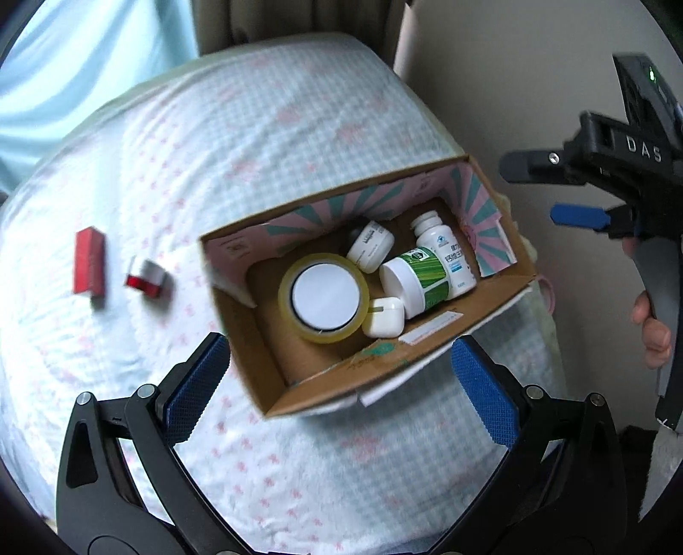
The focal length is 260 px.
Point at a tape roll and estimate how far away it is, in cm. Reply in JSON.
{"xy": [321, 290], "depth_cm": 27.1}
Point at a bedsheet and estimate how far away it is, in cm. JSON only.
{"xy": [243, 132], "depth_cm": 36.4}
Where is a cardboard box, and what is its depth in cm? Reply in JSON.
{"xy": [288, 374], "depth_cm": 27.7}
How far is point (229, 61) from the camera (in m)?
0.406
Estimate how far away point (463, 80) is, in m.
0.469
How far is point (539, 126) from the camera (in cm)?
35.4
